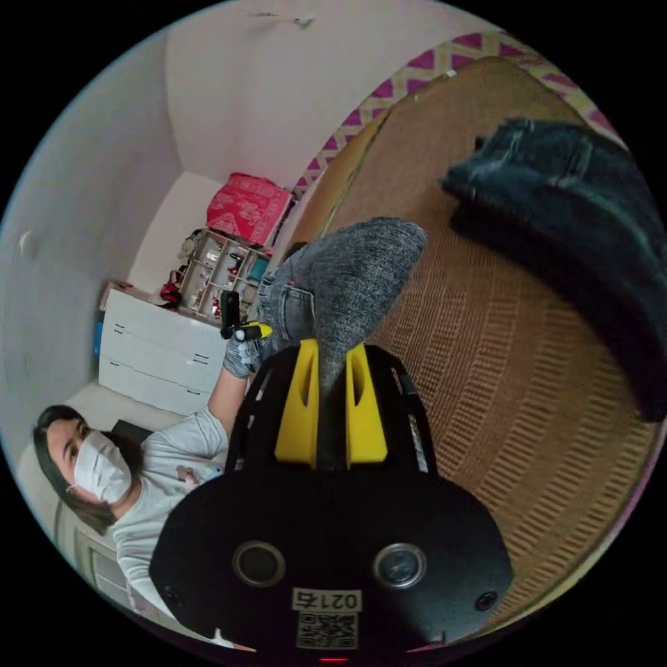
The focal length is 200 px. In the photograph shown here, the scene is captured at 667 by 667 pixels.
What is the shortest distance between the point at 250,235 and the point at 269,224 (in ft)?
1.25

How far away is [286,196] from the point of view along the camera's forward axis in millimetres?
2894

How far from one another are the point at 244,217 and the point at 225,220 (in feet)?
1.21

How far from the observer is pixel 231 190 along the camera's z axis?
265.0cm

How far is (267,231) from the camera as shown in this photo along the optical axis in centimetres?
301.7

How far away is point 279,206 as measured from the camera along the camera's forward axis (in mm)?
2923

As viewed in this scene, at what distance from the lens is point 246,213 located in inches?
111.65

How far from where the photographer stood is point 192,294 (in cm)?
314.4

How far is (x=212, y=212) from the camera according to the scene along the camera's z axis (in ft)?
8.85

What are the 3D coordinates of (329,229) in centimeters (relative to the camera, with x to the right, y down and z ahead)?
(-2.5, -47.9, 78.9)

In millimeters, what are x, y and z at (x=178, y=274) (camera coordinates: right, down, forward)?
(-2925, -1193, 2862)

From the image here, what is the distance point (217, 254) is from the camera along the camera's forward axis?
10.337ft

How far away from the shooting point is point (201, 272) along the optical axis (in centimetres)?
311.8

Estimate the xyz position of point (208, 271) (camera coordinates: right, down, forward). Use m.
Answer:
(-2.419, -1.283, 3.162)
